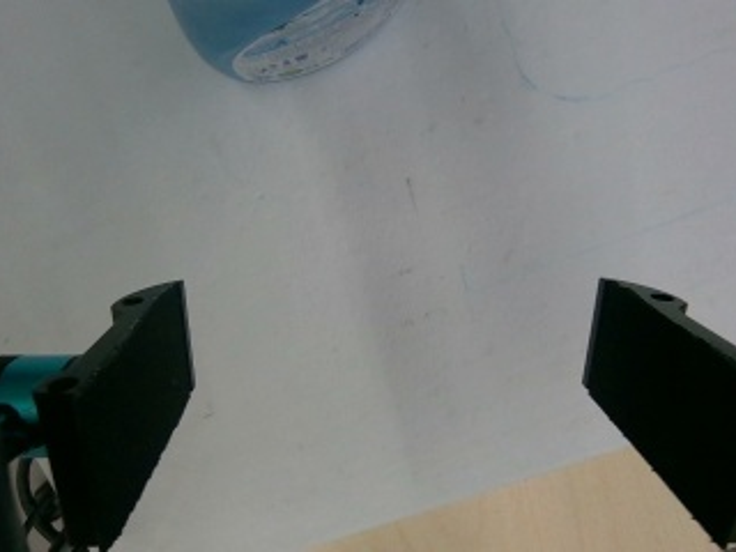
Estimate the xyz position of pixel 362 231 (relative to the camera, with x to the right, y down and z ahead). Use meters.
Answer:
(-0.003, -0.022, 0.246)

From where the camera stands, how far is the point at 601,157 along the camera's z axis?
0.250 meters

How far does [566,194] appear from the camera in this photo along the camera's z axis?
0.830 feet

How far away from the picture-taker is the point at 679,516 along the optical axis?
1.027 feet

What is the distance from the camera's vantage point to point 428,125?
237 millimetres

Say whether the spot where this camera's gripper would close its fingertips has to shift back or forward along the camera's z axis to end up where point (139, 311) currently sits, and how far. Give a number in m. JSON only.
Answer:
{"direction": "back", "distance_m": 0.029}

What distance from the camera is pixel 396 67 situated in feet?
0.751

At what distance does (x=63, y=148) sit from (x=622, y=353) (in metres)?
0.238

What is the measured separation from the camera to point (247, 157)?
0.231 meters

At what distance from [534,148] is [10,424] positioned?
0.775 ft

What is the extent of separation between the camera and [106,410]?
2.68 inches

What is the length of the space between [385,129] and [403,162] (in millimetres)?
17

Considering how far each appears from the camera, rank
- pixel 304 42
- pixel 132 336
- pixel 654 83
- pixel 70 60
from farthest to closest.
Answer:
pixel 654 83 → pixel 70 60 → pixel 304 42 → pixel 132 336

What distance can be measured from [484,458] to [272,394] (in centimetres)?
12.6

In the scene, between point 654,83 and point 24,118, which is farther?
point 654,83

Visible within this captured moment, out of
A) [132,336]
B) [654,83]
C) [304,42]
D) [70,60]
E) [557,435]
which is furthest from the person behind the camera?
[557,435]

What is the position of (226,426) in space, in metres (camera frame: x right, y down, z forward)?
(-0.077, 0.082, 0.265)

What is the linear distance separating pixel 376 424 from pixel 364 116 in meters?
0.161

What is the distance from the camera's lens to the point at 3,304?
0.773ft

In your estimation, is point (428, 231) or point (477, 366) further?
point (477, 366)

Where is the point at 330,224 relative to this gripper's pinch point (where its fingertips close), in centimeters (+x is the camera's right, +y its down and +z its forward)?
(-2.0, -3.4, 13.1)

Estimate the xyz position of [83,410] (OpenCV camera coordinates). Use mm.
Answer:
(-37, 18, 62)

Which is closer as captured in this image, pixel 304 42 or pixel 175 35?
pixel 304 42

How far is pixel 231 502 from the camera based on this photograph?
27.8 centimetres

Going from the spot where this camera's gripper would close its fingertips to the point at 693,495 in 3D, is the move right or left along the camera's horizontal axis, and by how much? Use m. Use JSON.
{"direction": "right", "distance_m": 0.047}

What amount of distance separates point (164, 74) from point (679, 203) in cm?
25.7

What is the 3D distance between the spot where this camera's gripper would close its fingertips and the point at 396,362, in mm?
159
